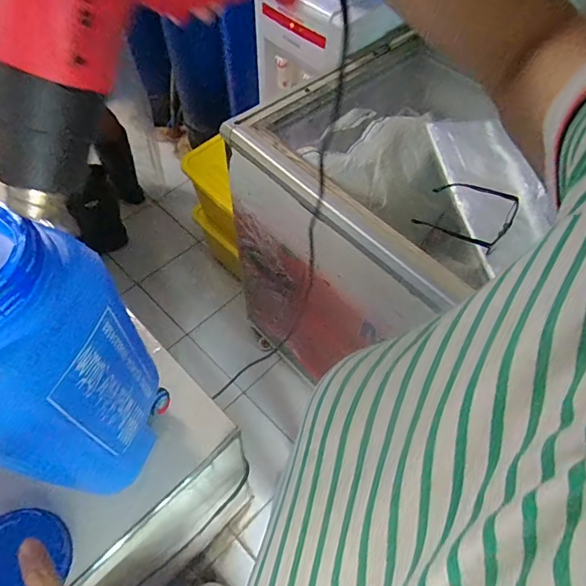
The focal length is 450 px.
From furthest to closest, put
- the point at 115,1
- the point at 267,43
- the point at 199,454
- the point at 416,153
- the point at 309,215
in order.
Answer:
the point at 267,43 > the point at 416,153 > the point at 309,215 > the point at 199,454 > the point at 115,1

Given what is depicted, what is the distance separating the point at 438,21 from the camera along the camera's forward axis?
1.134ft

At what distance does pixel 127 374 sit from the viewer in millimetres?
470

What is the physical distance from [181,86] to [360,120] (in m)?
1.265

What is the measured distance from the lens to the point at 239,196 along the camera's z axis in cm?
109.3

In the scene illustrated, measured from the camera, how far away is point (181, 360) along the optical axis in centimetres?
162.4

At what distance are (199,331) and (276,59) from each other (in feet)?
3.205

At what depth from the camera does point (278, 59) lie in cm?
131.0

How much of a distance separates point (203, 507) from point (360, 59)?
3.632ft

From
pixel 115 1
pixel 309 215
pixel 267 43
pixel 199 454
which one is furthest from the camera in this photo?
pixel 267 43

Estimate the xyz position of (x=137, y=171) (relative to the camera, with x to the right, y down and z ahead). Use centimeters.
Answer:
(-71.1, -55.8, 203.8)

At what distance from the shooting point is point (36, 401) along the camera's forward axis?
14.04 inches

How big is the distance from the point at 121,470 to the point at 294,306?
739mm

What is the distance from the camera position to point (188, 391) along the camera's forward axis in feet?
2.260

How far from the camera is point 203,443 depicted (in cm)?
65.7

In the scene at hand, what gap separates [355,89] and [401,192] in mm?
423

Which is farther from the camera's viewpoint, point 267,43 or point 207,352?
point 207,352

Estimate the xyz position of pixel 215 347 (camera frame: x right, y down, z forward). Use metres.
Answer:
(-0.294, 0.206, 1.699)

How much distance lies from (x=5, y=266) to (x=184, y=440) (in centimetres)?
43.5

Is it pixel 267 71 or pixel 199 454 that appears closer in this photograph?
pixel 199 454

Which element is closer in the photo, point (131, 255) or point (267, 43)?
point (267, 43)

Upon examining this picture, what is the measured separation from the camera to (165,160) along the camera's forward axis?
7.915ft

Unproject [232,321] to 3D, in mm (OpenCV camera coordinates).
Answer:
(-242, 115, 1777)
